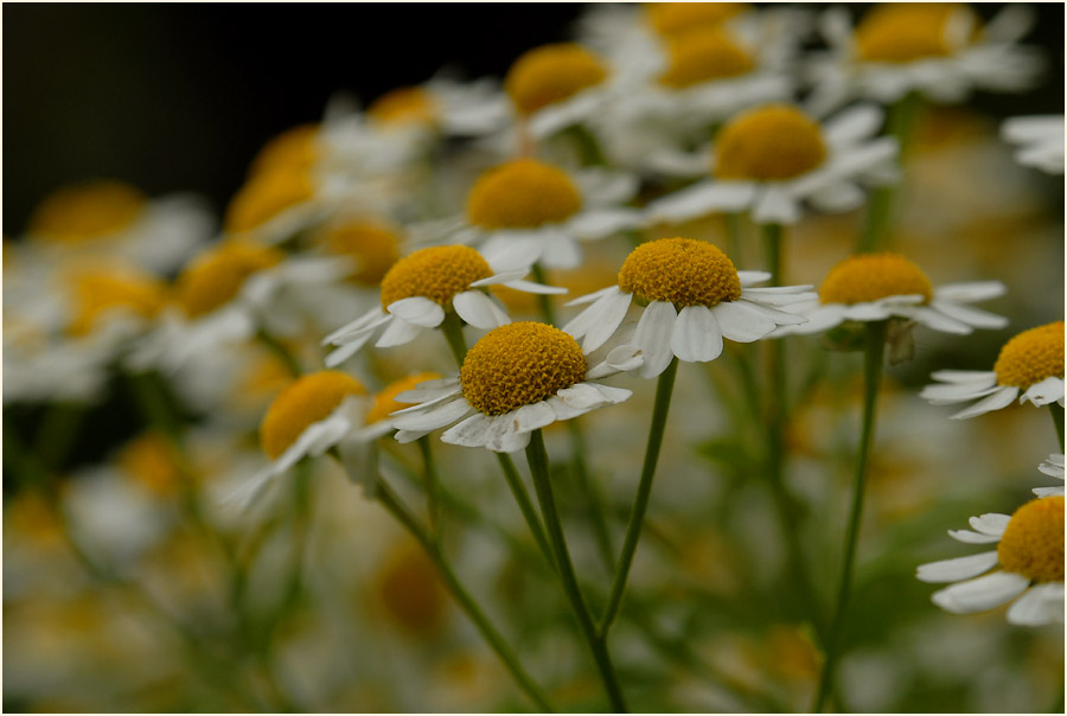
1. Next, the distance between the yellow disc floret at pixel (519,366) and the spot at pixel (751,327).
Approx. 1.9 cm.
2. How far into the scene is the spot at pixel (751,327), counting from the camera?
Approx. 11.8 cm.
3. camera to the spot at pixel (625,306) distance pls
Approx. 12.3 cm.
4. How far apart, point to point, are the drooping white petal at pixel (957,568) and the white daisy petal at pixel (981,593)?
Approx. 0.5 cm.
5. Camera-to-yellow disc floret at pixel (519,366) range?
Approx. 11.8 cm.
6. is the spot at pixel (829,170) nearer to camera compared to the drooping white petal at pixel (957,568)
No.
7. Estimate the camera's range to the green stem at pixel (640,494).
Approx. 11.7 cm.
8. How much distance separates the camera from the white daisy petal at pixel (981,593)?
Approx. 11.1 cm.
